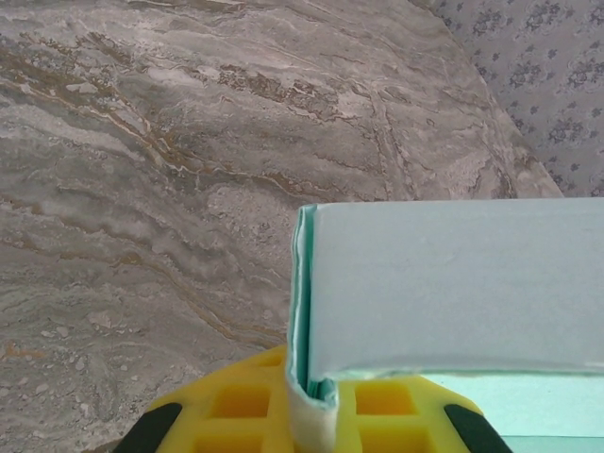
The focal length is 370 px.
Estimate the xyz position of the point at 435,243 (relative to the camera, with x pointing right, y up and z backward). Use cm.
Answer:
(2.4, -0.3, -6.9)

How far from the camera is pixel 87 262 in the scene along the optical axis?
0.607 feet

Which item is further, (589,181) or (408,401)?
(589,181)

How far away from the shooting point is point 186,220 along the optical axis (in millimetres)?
223

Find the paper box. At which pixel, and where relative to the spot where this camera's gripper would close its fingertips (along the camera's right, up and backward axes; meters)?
(444,283), offset (0.023, 0.025, 0.029)

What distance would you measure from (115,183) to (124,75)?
8.5 centimetres

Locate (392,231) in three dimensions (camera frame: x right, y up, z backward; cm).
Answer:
(1.6, -0.1, -7.1)

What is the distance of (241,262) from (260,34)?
229 mm

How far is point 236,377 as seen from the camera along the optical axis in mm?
72

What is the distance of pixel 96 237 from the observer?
0.631 ft

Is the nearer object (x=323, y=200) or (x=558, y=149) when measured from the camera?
(x=323, y=200)

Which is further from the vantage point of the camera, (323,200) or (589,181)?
(589,181)

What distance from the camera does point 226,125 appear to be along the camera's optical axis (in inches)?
10.69

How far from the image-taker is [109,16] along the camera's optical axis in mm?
259

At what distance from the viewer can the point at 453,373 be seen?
5.7cm

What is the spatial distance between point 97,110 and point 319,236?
0.214 meters

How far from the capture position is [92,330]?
0.570 feet

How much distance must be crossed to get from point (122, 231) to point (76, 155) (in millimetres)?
52
